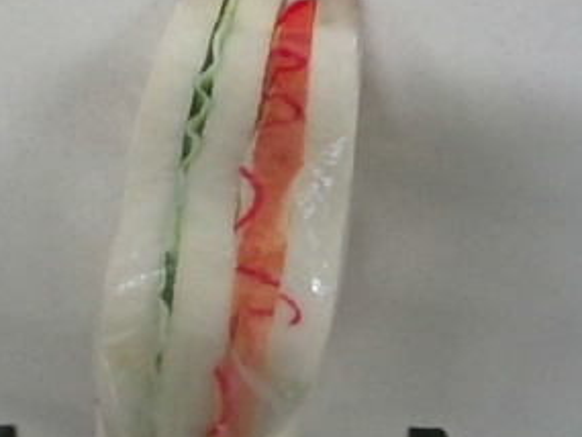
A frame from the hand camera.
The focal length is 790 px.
If I'm looking through this camera, how far away is the spot at pixel [472, 182]? Report lengths in cm.
Roughly 22.4 cm

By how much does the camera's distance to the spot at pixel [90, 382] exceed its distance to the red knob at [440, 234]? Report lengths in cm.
Red knob not visible

Kindly provide the distance between the spot at pixel [476, 156] and the spot at pixel [556, 207]. Report lengths in cm.
Roughly 2.8 cm

